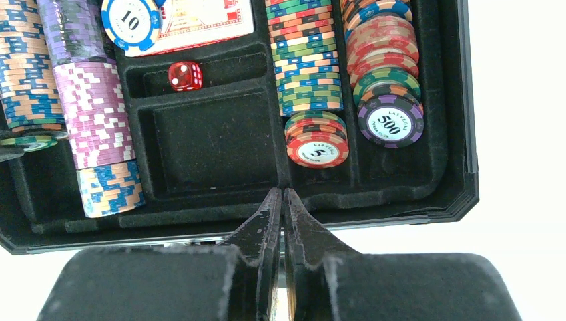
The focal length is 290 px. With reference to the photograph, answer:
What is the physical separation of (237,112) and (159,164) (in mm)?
72

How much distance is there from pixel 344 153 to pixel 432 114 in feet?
0.179

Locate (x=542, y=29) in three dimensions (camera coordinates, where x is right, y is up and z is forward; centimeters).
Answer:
(16.3, 8.3, 18.1)

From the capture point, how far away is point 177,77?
7.54 inches

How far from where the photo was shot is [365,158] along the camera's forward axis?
7.38 inches

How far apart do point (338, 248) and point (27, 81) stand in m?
0.229

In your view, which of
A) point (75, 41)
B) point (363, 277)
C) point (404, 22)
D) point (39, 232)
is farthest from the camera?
point (39, 232)

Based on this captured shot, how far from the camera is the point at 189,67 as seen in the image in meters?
0.190

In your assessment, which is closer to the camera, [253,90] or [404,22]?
[404,22]

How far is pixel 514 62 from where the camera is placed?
0.185 m

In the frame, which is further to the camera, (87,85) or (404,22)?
(87,85)

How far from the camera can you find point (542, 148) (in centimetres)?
19.1

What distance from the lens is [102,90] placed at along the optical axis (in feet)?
0.610

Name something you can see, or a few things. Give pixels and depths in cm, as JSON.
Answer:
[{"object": "card box", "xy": [200, 20], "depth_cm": 18.3}, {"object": "red die", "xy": [185, 75], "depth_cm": 19.0}, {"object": "case", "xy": [460, 100], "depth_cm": 15.0}]

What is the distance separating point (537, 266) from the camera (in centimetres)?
20.4

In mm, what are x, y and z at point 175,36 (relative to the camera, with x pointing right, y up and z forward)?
(-72, 81, 187)

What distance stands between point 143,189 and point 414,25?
0.205 m

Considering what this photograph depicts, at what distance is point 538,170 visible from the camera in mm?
194
